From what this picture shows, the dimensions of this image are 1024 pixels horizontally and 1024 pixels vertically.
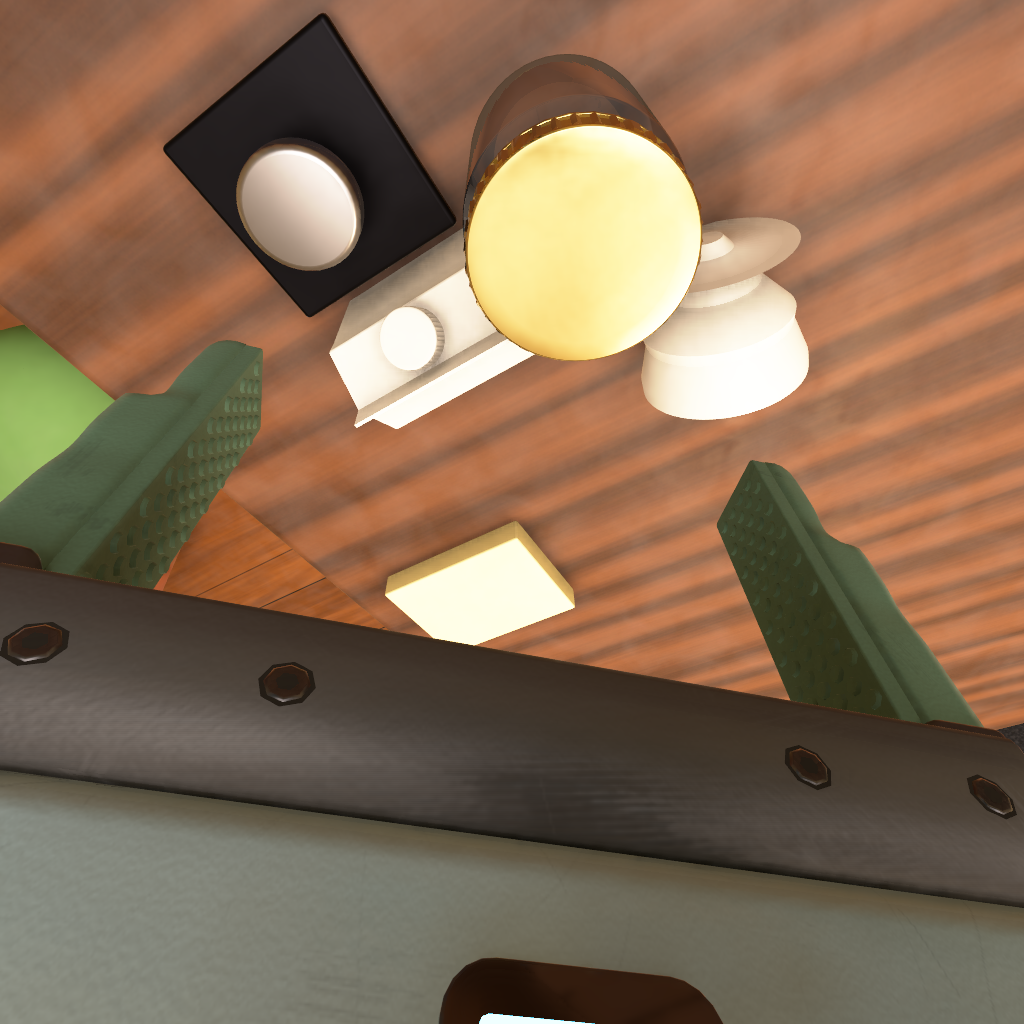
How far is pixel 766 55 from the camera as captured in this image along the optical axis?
12.58 inches

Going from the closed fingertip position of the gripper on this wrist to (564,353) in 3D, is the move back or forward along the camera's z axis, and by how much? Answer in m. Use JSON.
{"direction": "forward", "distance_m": 0.131}

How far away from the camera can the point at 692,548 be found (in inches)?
21.74

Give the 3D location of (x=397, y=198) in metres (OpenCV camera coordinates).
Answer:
(-0.061, -0.168, 0.354)

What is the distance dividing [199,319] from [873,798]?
0.439 metres

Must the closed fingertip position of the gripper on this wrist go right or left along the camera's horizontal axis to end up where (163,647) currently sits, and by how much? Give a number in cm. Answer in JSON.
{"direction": "left", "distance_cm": 3.0}

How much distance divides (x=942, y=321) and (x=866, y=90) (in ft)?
0.511

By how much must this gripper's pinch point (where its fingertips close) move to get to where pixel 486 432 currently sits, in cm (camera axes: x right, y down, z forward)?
(-1.7, -4.1, 31.7)

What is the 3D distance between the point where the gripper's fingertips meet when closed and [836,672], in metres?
0.081

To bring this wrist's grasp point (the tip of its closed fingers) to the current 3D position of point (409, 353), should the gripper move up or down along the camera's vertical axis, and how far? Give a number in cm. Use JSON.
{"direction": "up", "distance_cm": 6.4}

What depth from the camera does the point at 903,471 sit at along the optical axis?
49.8cm

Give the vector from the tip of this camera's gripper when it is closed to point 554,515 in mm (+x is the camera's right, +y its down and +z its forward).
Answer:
(34, 19, 373)

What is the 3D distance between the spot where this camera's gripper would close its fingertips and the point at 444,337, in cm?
20.0

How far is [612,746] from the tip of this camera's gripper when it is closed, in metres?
0.099

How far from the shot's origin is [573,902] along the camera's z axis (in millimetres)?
48

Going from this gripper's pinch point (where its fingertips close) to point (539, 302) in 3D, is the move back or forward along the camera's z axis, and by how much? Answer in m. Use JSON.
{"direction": "forward", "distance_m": 0.115}

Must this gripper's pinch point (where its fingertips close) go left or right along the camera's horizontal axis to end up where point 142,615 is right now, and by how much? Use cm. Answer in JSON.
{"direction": "left", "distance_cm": 3.3}

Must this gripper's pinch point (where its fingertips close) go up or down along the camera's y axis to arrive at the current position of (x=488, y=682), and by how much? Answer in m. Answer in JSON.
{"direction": "down", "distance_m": 0.032}

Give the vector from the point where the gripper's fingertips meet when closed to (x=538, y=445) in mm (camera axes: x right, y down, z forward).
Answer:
(20, -32, 326)

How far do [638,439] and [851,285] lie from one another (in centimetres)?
16.1
